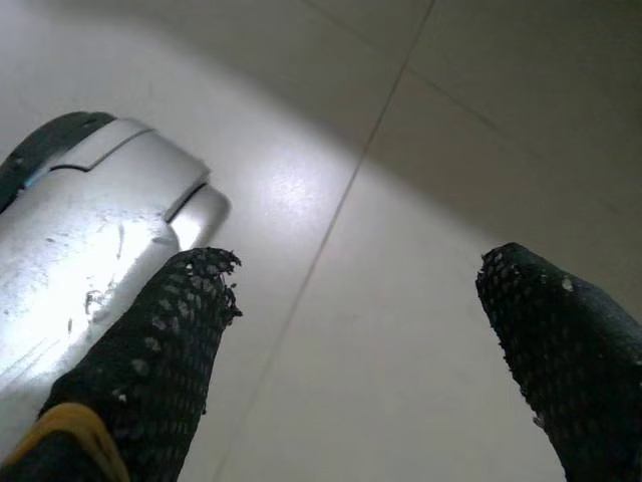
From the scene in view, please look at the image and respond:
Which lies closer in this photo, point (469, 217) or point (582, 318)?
point (582, 318)

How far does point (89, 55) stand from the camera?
1.480ft

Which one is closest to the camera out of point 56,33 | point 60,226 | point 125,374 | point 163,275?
point 125,374

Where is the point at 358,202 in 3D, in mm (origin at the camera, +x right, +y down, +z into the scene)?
(45, -46, 521)

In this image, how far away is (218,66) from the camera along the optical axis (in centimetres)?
48.9

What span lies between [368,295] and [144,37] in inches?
15.83

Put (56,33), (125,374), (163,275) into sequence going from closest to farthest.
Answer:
(125,374) < (163,275) < (56,33)

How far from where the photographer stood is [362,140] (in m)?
0.53

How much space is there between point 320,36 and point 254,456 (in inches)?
20.22

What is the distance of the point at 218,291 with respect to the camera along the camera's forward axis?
0.296ft

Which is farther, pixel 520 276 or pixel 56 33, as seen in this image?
pixel 56 33

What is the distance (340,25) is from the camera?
21.33 inches

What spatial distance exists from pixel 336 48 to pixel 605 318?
53.8 centimetres

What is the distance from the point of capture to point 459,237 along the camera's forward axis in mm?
552

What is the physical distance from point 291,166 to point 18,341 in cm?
41.6

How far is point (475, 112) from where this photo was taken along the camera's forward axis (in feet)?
1.91

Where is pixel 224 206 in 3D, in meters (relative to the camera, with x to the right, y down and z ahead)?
(-0.043, -0.014, 0.178)

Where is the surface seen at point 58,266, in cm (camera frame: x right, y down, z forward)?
(-7.8, 0.8, 12.0)

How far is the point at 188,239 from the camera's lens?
0.15 metres

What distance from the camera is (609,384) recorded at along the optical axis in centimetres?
6.2

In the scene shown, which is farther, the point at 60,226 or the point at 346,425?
the point at 346,425

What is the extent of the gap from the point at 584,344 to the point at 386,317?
45.4 centimetres

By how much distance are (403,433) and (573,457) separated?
0.48m
